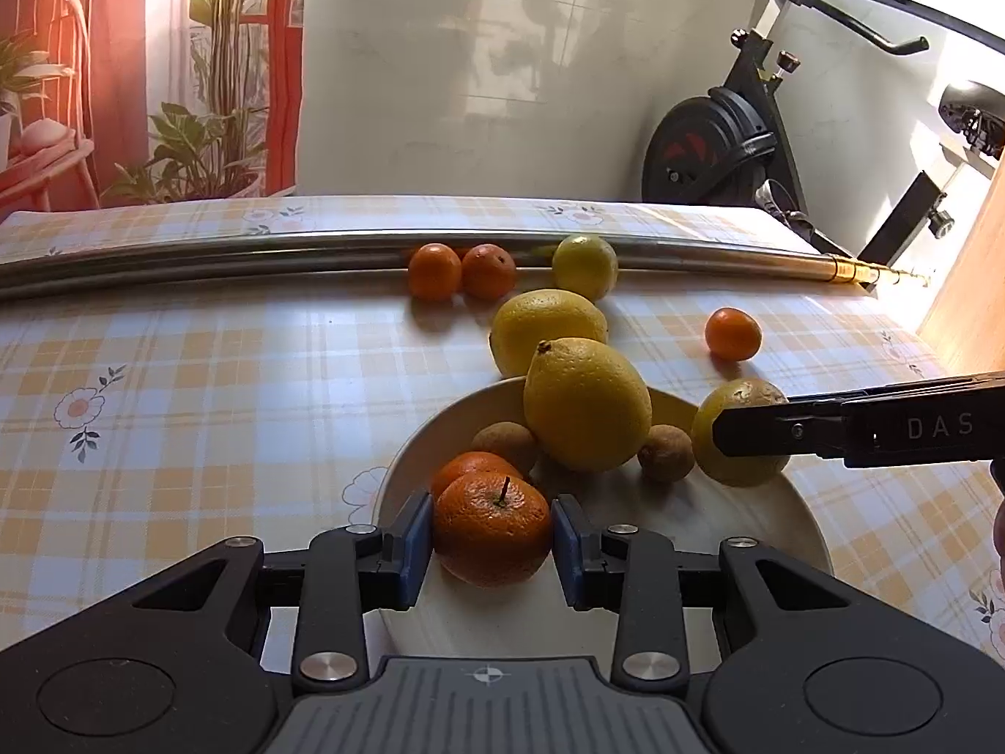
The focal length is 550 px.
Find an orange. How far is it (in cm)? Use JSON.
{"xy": [493, 526], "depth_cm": 13.4}
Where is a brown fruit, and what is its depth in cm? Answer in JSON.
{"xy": [513, 440], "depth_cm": 23.5}
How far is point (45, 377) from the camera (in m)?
0.243
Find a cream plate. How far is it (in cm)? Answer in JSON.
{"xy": [456, 618], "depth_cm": 19.0}
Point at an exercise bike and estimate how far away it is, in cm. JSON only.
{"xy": [721, 149], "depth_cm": 117.8}
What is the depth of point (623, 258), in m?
0.418
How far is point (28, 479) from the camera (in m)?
0.193
